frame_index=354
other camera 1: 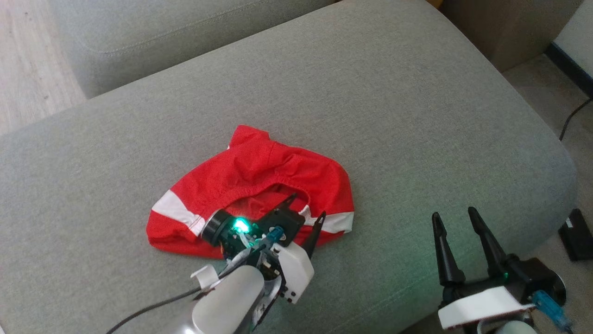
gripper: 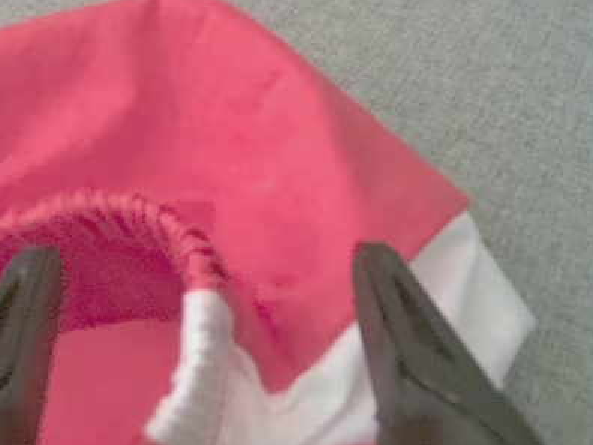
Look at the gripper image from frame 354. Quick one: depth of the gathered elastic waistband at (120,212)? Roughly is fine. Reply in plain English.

The gathered elastic waistband at (120,212) sits about 0.13 metres away.

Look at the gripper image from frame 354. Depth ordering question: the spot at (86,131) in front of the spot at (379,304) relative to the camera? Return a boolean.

false

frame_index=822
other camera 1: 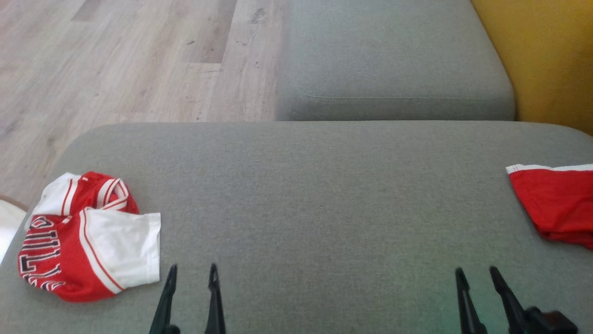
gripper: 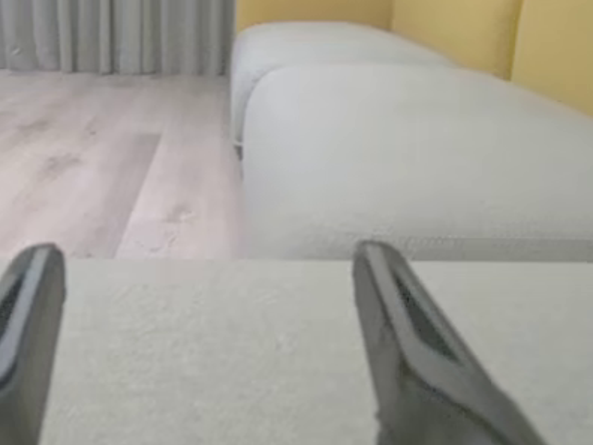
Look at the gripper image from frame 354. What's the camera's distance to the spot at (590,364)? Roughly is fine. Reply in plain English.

It's 0.17 metres away.

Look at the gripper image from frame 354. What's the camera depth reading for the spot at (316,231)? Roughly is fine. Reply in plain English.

About 0.12 metres from the camera.

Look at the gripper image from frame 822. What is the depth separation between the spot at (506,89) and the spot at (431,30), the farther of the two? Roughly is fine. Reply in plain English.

by 0.86 metres

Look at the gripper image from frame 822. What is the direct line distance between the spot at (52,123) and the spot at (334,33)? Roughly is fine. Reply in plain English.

About 1.03 metres apart.

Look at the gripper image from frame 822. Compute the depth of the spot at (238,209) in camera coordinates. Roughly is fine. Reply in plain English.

It's 1.83 metres away.

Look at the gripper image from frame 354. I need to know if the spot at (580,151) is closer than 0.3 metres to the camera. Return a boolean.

true

